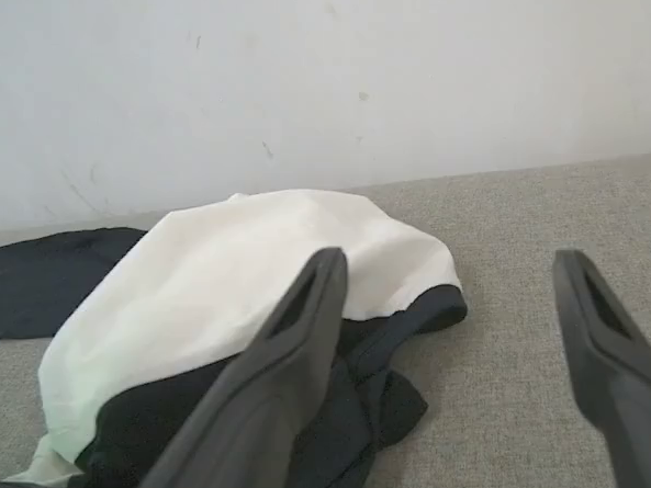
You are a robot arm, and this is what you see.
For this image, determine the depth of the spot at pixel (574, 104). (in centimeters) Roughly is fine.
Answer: 50 centimeters
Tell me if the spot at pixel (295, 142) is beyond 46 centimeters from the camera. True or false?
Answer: True
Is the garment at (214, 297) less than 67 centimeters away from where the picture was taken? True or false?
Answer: True
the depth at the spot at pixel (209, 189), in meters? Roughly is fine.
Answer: 0.69 meters
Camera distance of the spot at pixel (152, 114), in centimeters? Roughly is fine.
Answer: 65 centimeters
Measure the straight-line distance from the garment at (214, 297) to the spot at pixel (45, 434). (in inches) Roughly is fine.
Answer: 4 inches
